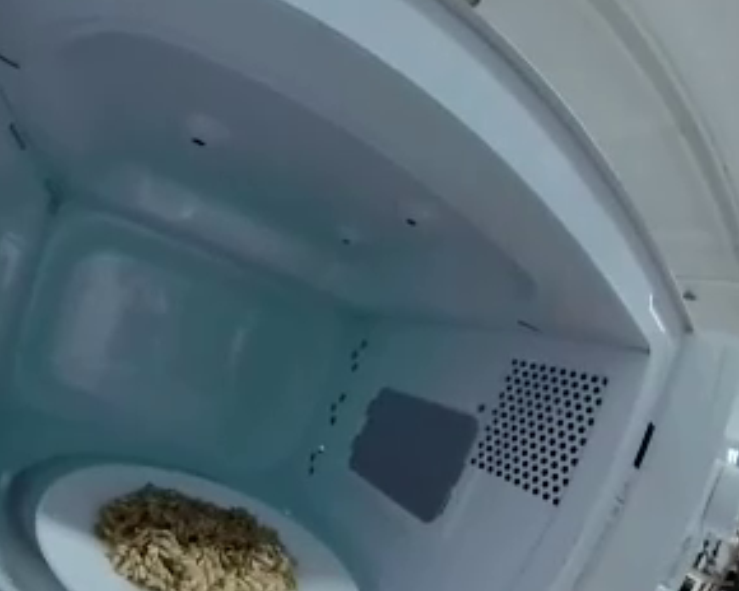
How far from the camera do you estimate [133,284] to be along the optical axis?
0.273 metres

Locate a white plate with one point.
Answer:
[319,587]

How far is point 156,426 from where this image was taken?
0.893ft

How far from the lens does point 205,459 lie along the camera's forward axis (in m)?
0.294

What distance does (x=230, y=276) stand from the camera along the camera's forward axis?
0.318 m

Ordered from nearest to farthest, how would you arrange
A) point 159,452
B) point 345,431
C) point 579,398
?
1. point 579,398
2. point 159,452
3. point 345,431

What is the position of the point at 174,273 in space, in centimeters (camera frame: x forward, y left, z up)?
(29.2, 15.3, 2.5)

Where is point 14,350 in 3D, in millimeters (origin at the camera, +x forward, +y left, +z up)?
(204, 255, -21)

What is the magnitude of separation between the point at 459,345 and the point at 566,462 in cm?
11.2

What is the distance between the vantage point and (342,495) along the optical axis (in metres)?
0.283

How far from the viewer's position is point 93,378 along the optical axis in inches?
9.71

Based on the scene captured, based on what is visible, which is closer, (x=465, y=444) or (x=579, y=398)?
(x=579, y=398)

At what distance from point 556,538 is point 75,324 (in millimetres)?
339

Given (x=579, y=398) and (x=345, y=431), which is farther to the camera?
(x=345, y=431)

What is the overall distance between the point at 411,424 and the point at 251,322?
15.9 centimetres

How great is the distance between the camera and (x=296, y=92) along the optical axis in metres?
0.111

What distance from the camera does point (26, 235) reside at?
202 millimetres

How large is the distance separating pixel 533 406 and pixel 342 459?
0.166 meters
